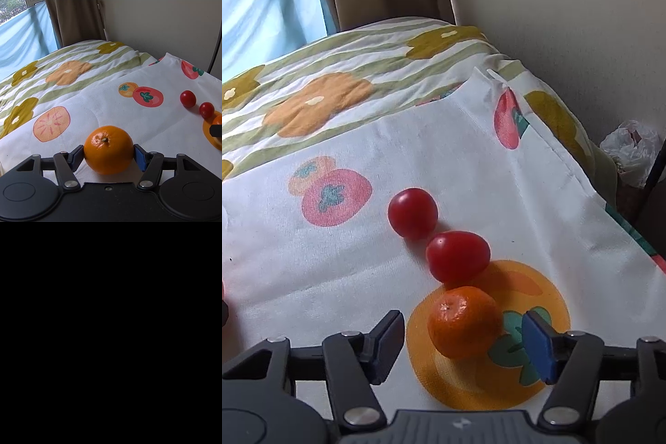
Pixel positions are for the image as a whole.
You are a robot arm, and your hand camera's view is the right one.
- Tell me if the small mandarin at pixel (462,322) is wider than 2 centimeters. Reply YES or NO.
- YES
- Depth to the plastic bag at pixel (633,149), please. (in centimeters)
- 62.8 centimeters
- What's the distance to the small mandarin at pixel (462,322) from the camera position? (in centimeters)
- 14.4 centimeters
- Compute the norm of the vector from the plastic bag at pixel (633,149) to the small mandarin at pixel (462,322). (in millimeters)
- 644 millimeters
